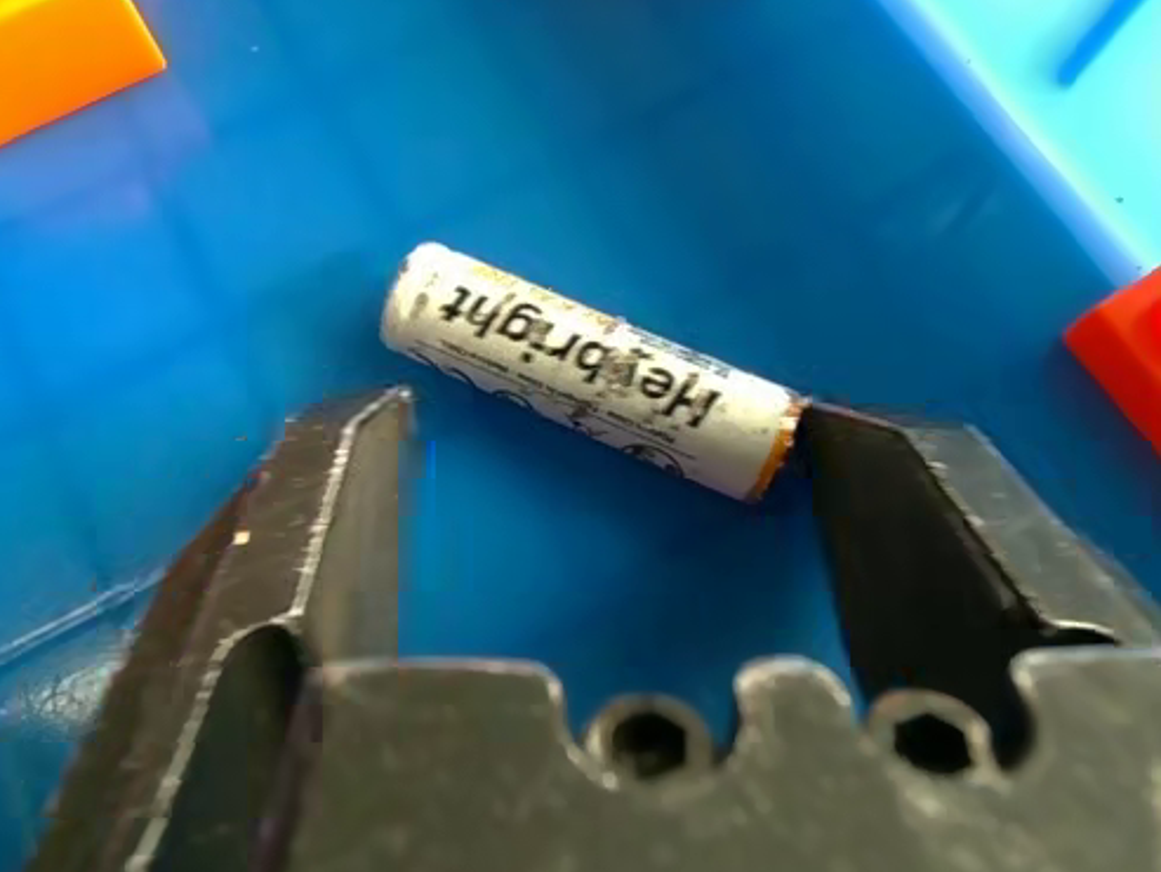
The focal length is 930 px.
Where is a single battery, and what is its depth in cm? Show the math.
Pixel: (592, 387)
Endpoints: (389, 289), (785, 453)
Size in pixels = √((785 − 389)² + (453 − 289)²) = 429 px
True size ≈ 4.9 cm
Depth = focal length × true size ÷ size in pixels = 930 × 4.9 ÷ 429 = 10.6 cm
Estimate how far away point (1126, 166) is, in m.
0.123
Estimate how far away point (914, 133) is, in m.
0.126
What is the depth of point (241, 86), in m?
0.133
